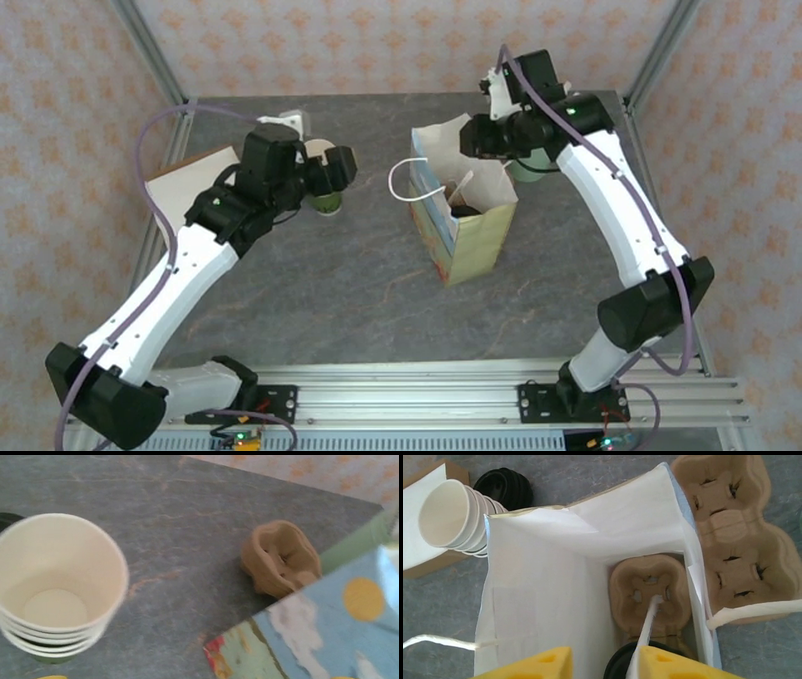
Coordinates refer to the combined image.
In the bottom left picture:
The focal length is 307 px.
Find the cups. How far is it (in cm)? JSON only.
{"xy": [55, 580], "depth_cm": 28.4}
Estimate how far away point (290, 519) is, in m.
0.603
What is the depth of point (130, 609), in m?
0.394
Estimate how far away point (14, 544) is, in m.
0.207
